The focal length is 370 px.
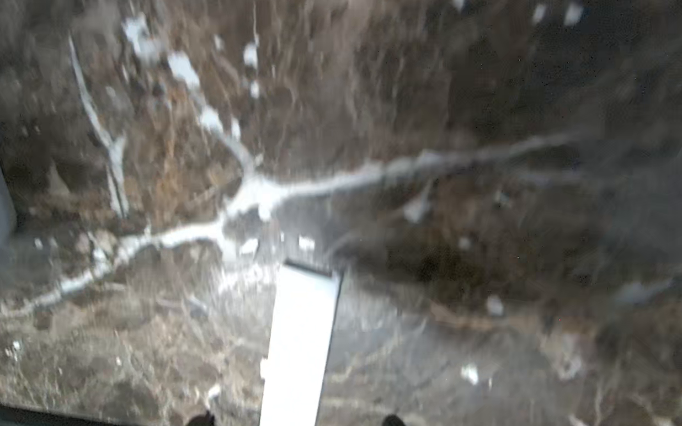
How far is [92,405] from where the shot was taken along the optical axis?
0.192 metres

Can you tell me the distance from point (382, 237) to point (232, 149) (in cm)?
6.4

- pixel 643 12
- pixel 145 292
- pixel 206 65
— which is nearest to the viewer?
pixel 643 12

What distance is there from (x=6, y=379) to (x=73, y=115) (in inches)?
6.83

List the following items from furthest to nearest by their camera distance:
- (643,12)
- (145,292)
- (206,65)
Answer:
(145,292) → (206,65) → (643,12)

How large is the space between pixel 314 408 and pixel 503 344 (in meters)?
0.077

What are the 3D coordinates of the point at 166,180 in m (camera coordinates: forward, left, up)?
(0.148, 0.074, 0.013)

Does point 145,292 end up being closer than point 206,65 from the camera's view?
No

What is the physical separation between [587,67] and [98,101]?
173 mm

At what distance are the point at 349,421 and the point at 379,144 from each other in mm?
107

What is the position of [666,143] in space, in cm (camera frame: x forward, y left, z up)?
(11.3, -8.7, 1.8)

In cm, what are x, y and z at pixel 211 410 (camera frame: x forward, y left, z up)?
(17.2, 6.3, -8.9)

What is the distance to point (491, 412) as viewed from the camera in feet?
0.468

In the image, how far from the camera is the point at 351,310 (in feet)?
0.474

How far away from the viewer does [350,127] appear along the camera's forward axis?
0.421 feet

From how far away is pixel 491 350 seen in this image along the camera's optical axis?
0.137m

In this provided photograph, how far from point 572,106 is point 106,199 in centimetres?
17.8

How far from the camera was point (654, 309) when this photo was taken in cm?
12.4

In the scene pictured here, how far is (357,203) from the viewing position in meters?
0.134

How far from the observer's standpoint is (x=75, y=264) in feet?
0.558

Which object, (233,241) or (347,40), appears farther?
(233,241)

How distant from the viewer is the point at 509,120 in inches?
4.68
